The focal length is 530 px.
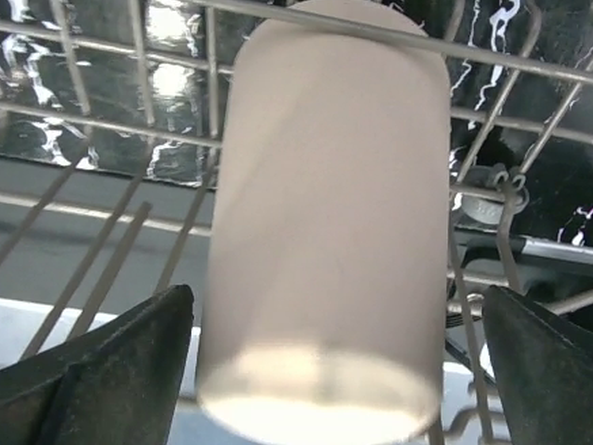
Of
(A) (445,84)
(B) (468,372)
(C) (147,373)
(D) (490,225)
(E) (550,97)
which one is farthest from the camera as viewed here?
(B) (468,372)

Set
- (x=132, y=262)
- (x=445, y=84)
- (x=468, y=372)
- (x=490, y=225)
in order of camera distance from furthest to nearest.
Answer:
1. (x=468, y=372)
2. (x=132, y=262)
3. (x=490, y=225)
4. (x=445, y=84)

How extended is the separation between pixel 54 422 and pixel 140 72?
22.2cm

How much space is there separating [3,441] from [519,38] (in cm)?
24.4

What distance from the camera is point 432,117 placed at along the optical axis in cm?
15.9

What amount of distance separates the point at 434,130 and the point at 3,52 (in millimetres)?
228

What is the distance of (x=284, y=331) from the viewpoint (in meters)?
0.118

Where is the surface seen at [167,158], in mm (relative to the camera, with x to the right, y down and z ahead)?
(-71, -36, 302)

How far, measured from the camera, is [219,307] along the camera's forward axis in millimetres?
133

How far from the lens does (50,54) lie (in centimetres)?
27.4

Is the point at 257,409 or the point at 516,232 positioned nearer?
the point at 257,409

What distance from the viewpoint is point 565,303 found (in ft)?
1.021

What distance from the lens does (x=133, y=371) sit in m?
0.110

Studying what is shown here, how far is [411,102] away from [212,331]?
8.7 centimetres

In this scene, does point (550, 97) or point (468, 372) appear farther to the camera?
point (468, 372)

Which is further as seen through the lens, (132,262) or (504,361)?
(132,262)

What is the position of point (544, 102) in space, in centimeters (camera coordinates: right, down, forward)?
(12.2, -5.9, 25.2)

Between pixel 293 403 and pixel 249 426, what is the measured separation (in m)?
0.016

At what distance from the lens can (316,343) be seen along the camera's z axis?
0.116 meters

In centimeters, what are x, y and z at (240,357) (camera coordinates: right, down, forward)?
(-1.2, 3.0, 12.0)

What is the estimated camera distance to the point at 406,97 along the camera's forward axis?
0.513 feet

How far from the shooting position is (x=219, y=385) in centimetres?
12.3

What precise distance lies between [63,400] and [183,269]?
270mm
